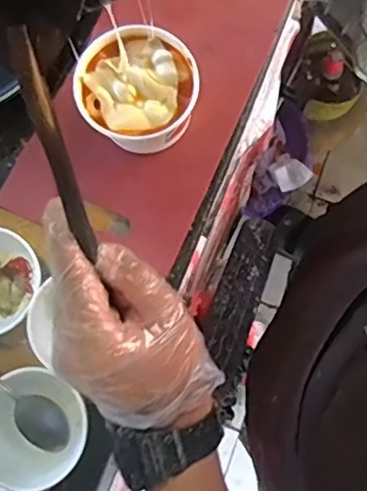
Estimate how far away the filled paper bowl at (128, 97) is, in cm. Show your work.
Edge pixels: (137, 24), (137, 155)
Actual size ≈ 12.2 cm
Size in the image = 155 - 24 = 131 px
Focal length ≈ 590 px
Depth = focal length · actual size / size in the image = 590 · 12.2 / 131 = 54.9 cm
